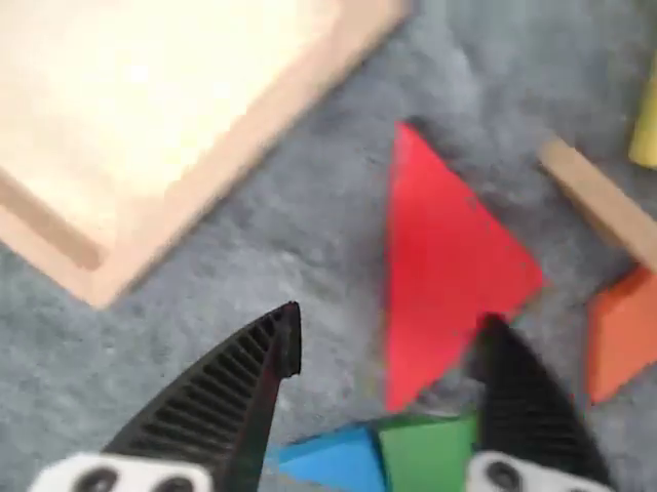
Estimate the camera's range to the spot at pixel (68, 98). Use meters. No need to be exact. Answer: 0.13 metres.
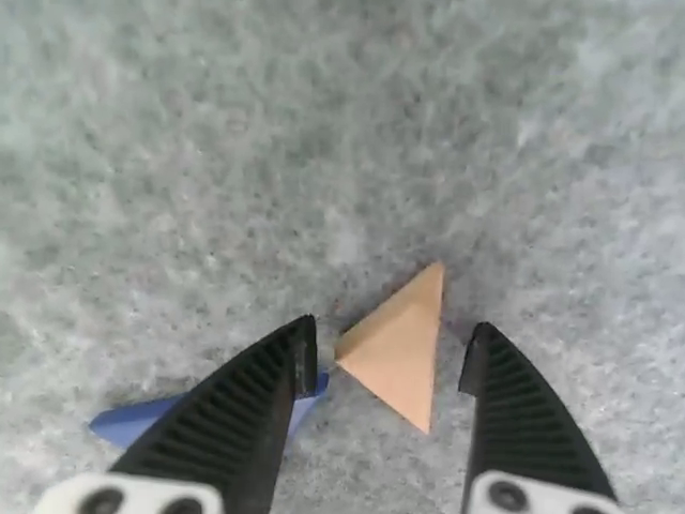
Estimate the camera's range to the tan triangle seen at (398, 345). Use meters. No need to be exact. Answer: 0.11 metres.
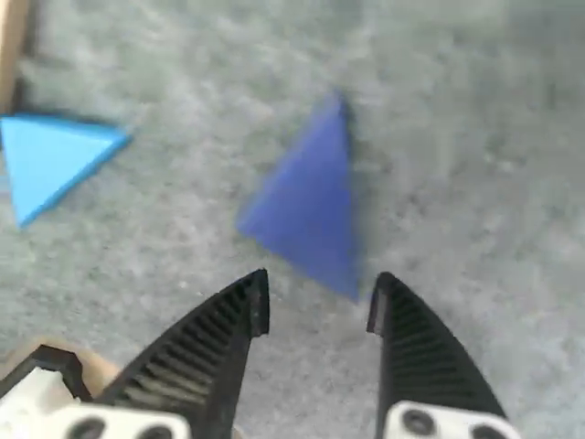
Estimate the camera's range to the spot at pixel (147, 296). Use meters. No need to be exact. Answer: 0.15 metres.
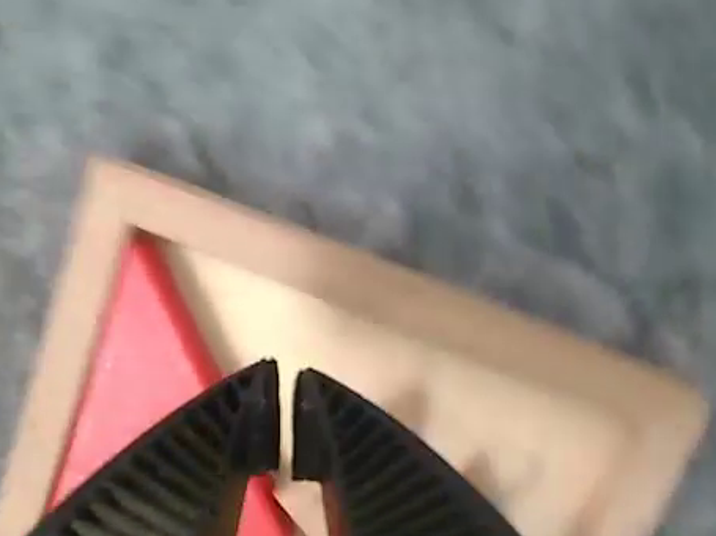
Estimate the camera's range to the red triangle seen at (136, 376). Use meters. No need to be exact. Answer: 0.14 metres.
